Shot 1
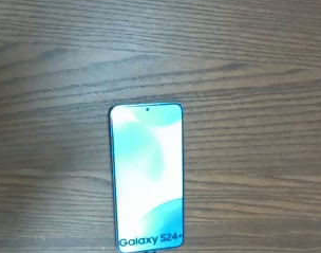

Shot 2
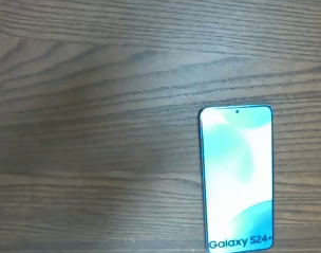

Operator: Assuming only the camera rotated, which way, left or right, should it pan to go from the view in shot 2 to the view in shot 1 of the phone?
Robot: right
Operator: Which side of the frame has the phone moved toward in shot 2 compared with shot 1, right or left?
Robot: right
